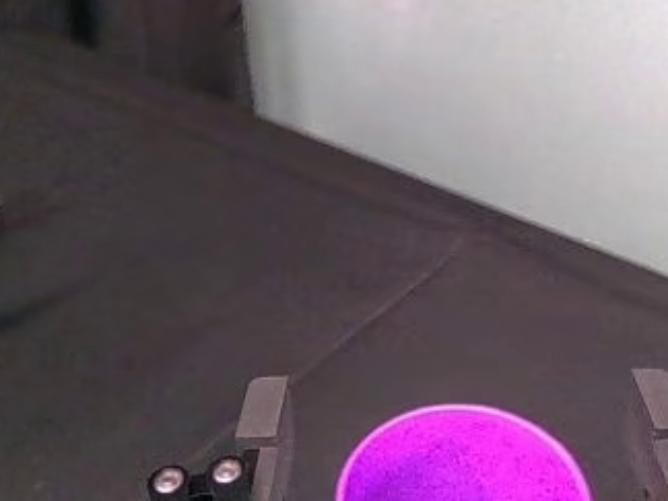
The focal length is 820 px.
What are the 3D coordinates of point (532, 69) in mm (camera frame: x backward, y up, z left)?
(-762, 175, -192)

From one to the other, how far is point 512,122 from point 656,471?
0.68 m

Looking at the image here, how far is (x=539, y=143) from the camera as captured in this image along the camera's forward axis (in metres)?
0.79

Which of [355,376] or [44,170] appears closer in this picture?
[355,376]

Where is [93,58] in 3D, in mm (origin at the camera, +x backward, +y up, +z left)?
(-768, 179, 222)

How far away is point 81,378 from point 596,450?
244 millimetres

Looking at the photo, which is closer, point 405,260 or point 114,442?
point 114,442

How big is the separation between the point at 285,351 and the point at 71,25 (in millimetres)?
602

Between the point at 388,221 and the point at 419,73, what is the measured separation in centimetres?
40.4

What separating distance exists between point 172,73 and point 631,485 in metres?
0.70

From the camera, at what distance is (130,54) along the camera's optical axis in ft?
2.99

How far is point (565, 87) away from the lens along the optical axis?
743mm

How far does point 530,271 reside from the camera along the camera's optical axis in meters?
0.46

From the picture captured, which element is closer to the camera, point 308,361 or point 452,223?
point 308,361

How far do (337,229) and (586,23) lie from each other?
35.0cm

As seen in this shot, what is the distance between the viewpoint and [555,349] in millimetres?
404

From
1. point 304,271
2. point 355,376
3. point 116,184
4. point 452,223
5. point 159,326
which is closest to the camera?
point 355,376

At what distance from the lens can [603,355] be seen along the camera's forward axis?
1.307ft

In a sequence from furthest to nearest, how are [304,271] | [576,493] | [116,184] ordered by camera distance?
1. [116,184]
2. [304,271]
3. [576,493]

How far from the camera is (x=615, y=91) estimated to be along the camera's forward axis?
70.6 centimetres

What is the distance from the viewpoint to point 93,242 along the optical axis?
1.665 feet

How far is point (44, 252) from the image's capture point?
50.1cm

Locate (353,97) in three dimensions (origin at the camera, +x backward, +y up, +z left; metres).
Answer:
(-0.964, 0.183, -0.024)
